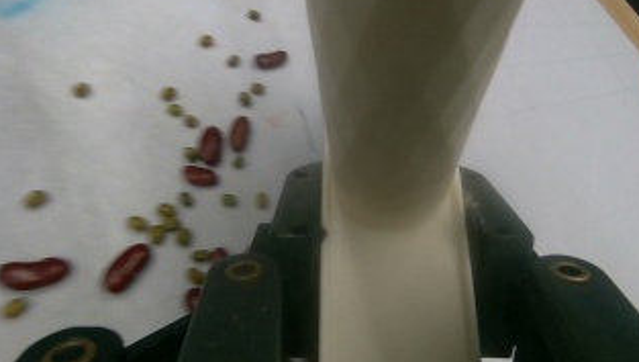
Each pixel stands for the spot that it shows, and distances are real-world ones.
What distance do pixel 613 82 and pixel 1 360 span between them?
33.8cm

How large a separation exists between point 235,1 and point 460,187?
0.15 meters

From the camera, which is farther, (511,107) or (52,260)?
(511,107)

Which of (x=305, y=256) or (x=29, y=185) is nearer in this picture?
(x=305, y=256)

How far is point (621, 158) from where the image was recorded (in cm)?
24.2

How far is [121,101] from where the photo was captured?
160 millimetres

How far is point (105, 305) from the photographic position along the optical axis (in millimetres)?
125

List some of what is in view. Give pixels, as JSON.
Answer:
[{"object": "brush handle", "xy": [405, 97]}]

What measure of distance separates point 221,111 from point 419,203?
0.10 metres

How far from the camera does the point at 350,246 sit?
86mm

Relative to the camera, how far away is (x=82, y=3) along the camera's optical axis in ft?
0.58

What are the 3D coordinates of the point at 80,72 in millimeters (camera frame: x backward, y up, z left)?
(-160, 38, 83)

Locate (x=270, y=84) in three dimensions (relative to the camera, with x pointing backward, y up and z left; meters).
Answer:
(-0.185, 0.039, 0.020)

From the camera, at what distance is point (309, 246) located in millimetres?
79

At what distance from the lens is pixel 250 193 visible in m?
0.16

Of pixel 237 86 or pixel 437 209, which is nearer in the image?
pixel 437 209

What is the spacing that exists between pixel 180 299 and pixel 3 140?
7.3 cm

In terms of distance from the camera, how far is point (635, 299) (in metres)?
0.19
